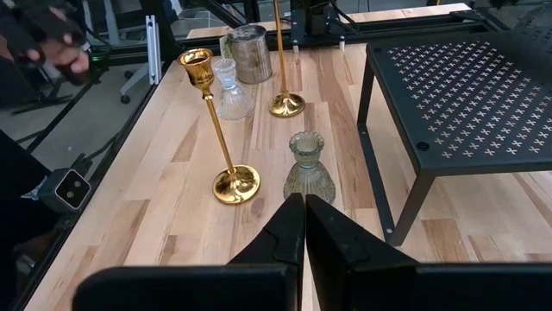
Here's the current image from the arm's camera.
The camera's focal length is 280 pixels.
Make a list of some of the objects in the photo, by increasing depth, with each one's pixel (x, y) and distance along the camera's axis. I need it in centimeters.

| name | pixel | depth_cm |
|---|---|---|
| clear glass vase | [308, 175] | 33.7 |
| gold candlestick holder | [237, 184] | 38.4 |
| clear glass vase | [234, 104] | 49.8 |
| gold candlestick holder | [285, 104] | 50.3 |
| silver metal can | [248, 47] | 53.6 |

